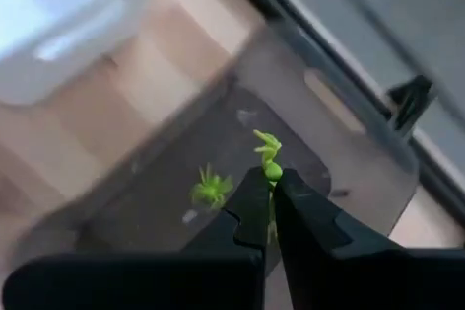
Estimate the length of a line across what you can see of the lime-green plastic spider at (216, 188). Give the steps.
Physical span ≈ 2.2 cm
Opposite edges: (199, 182), (227, 193)
Apparent span = √((227 - 199)² + (193 - 182)²) = 30 px
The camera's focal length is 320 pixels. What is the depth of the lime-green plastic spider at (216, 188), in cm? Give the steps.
Distance from the camera = focal length × physical span / apparent span = 320 × 2.2 / 30 = 23.5 cm
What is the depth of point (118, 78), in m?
0.23
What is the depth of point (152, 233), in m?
0.22
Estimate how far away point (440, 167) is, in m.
0.29
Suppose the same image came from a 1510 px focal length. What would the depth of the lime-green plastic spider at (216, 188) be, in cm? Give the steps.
Distance from the camera = focal length × physical span / apparent span = 1510 × 2.2 / 30 = 110.7 cm
